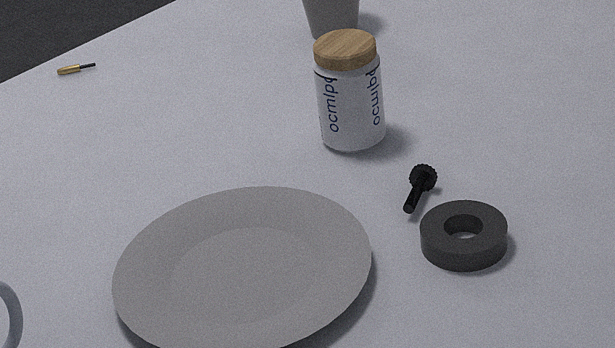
**Does pixel (x=584, y=7) or the jar near (x=349, y=90) sit farther from the camera?**
pixel (x=584, y=7)

**Quick one: how much further out is pixel (x=60, y=43) than the plate near (x=241, y=270)? (Unit: mm) Roughly is fine.**
1821 mm

**Does the bolt near (x=420, y=184) fall at a range of less than 600 mm from the camera? Write 1 for yes and 0 for no.**
0

